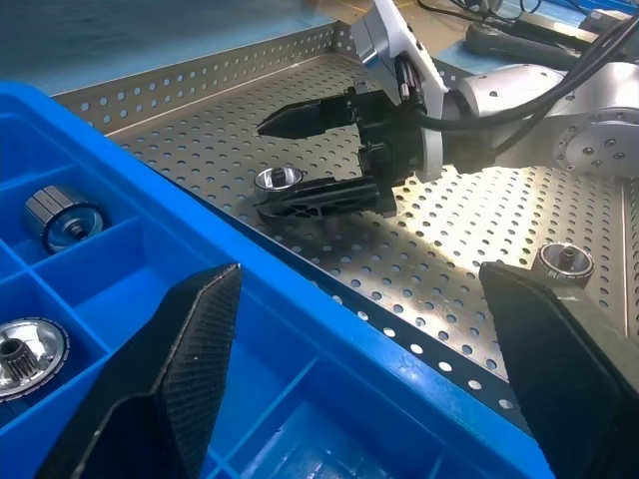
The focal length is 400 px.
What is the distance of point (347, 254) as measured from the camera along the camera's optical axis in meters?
0.26

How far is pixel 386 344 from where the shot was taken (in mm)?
139

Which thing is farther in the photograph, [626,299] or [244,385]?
[626,299]

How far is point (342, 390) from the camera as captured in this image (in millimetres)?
151

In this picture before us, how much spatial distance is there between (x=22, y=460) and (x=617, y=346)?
168 millimetres

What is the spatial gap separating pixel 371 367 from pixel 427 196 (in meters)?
0.22

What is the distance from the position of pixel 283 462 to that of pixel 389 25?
21.4 centimetres

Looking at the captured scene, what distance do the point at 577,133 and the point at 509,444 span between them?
0.624 feet

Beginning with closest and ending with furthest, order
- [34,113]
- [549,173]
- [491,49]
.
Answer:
[34,113] < [549,173] < [491,49]

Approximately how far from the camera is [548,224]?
333 millimetres

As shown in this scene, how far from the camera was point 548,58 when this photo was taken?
63.6 centimetres

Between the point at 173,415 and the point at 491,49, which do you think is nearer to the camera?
the point at 173,415

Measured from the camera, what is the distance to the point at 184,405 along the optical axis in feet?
0.22

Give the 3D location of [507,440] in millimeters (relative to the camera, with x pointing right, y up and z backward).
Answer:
(59, -62, -120)

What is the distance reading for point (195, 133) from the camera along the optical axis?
329 mm

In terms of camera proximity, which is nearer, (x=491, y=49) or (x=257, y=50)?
(x=257, y=50)

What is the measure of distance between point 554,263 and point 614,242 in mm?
120

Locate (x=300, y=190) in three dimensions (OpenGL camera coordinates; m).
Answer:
(-0.012, 0.034, -0.255)

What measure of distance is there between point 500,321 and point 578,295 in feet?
0.07

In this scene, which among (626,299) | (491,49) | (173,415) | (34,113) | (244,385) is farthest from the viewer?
(491,49)

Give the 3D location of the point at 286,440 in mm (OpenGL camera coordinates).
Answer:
(-14, -82, -160)

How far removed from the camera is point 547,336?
0.07 meters

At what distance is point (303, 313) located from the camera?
14.4 centimetres
